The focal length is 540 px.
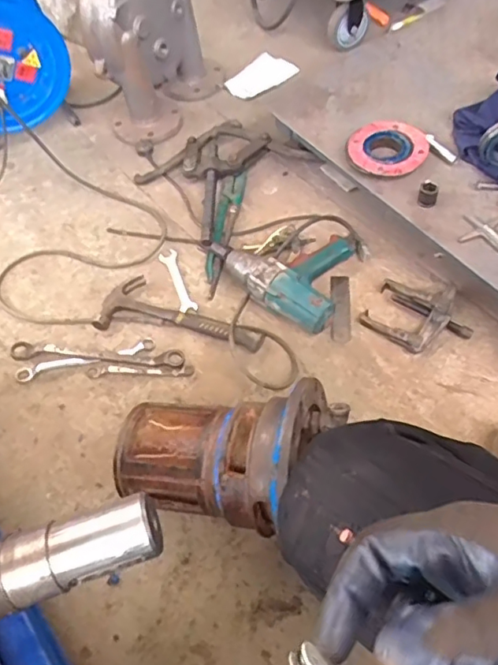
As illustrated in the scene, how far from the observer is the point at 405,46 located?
1.247 metres

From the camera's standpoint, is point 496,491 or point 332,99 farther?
point 332,99

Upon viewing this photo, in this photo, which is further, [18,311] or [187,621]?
[18,311]

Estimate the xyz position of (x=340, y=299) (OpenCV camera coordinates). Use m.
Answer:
(0.174, -0.063, 1.030)

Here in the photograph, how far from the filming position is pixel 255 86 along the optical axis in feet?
4.569

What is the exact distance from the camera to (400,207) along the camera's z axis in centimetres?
100.6

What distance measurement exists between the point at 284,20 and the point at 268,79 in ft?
0.736

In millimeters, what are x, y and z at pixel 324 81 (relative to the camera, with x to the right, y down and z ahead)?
(173, -576, 1241)

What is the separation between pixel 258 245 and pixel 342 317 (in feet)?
0.768

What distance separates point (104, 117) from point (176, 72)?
0.704 feet

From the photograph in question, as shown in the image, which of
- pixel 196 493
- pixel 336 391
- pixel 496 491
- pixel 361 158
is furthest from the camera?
pixel 361 158

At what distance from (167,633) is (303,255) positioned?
2.175 ft

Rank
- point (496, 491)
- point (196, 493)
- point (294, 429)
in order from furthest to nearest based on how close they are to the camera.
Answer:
point (196, 493) > point (294, 429) > point (496, 491)

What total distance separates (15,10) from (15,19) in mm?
18

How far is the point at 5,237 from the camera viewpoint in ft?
3.941

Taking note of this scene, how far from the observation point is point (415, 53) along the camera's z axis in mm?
1212

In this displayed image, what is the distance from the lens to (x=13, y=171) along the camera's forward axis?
132.4cm

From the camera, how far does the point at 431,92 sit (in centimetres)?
116.7

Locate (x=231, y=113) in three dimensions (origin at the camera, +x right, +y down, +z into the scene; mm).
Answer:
(-43, -544, 1354)

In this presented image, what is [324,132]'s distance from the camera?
1137 millimetres

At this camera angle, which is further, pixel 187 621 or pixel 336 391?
pixel 336 391

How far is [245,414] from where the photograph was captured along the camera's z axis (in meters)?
0.742

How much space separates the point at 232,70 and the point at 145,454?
3.802 ft
